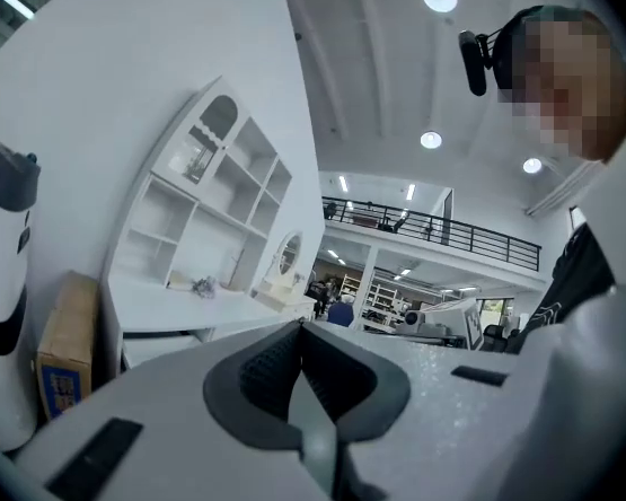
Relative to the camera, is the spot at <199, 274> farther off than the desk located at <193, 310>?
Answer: yes
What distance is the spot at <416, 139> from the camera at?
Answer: about 382 cm
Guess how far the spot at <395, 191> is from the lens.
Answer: about 567 cm
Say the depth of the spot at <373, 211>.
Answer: about 493 cm
